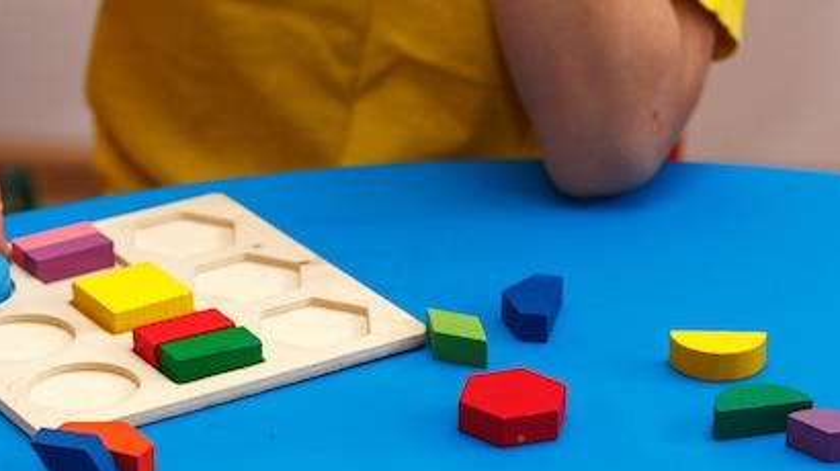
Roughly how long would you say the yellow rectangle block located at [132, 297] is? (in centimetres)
Estimated 4.4 centimeters.
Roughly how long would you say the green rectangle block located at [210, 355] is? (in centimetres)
Estimated 3.6 centimeters.
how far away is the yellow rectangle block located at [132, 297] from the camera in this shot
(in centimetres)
About 93.2 centimeters from the camera.
